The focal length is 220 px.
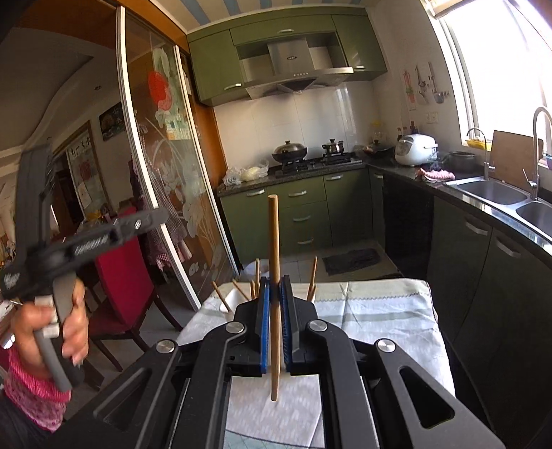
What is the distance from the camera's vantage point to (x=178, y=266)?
100.1 centimetres

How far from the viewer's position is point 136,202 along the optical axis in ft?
3.714

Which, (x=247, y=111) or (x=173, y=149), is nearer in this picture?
(x=173, y=149)

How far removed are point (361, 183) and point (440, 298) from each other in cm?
113.2

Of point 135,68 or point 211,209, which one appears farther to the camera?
point 211,209

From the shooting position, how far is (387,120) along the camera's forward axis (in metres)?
1.855

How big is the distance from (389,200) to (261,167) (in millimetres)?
1165

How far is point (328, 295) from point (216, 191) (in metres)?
1.509

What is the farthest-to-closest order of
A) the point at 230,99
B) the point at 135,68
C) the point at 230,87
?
the point at 230,99
the point at 230,87
the point at 135,68

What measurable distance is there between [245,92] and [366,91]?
1.278 metres

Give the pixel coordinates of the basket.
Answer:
(227, 300)

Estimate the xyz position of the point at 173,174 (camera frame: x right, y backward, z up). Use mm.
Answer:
(-586, -1146, 288)

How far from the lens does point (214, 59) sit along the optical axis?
4.900ft

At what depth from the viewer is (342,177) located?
5.637 feet

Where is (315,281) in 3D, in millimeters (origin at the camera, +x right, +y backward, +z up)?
(316, -1705, -457)

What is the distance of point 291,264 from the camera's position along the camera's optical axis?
2005 mm

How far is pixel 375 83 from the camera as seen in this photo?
71.30 inches

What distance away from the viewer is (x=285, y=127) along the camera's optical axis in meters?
2.090
